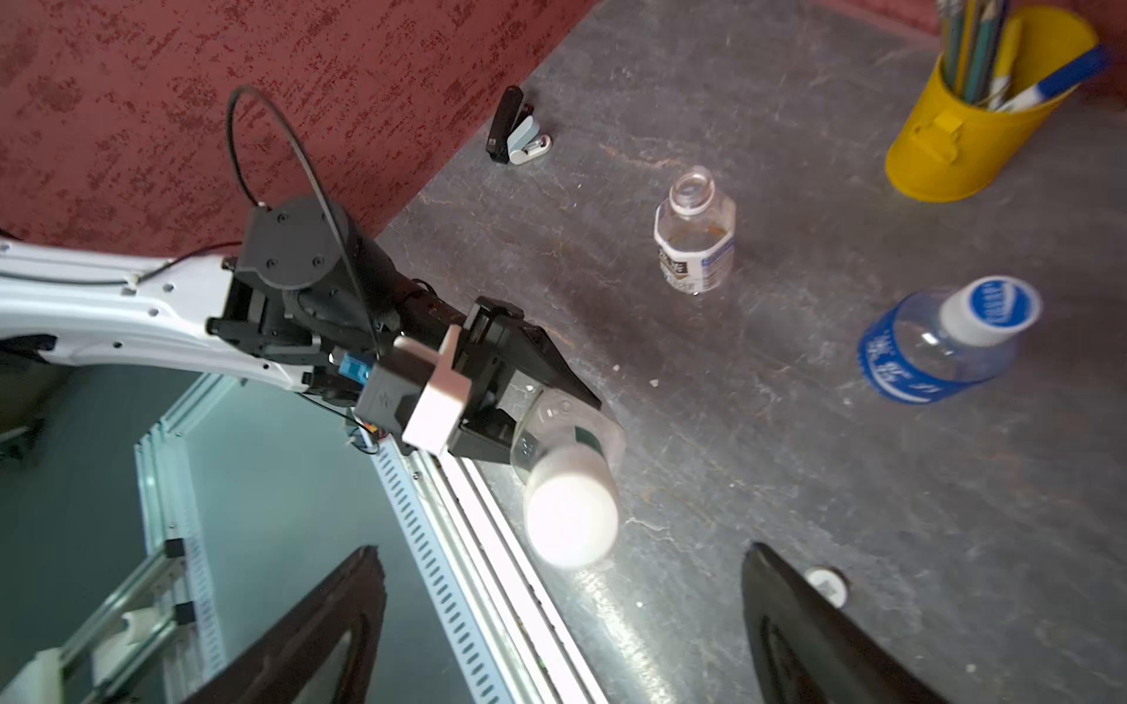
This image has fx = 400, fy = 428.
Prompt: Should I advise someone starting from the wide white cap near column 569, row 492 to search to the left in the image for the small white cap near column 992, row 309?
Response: no

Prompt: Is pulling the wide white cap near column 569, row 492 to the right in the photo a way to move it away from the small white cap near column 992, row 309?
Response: no

